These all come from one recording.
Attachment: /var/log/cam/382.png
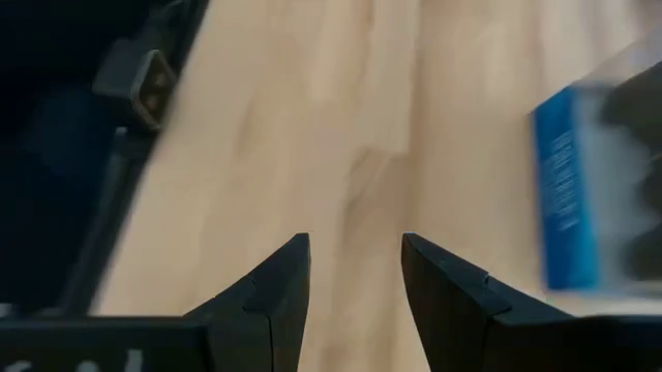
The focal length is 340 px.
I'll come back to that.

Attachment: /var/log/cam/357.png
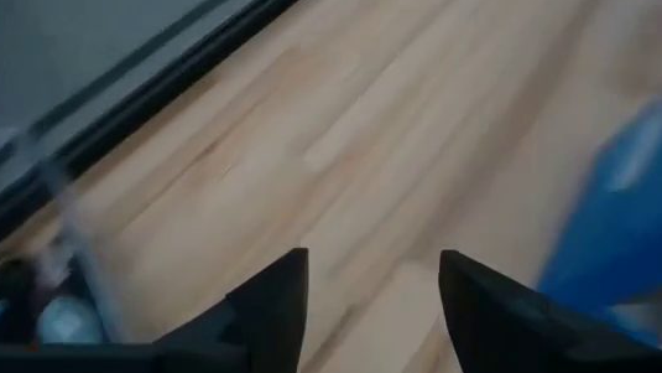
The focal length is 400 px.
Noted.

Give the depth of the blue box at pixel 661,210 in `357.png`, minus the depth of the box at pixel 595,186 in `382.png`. -47 millimeters.
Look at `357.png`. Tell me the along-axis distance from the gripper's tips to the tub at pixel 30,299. 138 millimeters.
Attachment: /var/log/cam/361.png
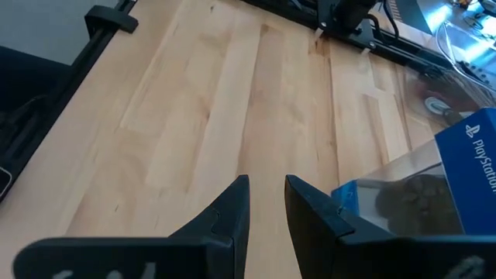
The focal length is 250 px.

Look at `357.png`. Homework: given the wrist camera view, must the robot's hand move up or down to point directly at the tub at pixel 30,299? Down.
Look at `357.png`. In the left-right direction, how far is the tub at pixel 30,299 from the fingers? 228 millimeters left.
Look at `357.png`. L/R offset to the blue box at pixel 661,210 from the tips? 145 millimeters right.
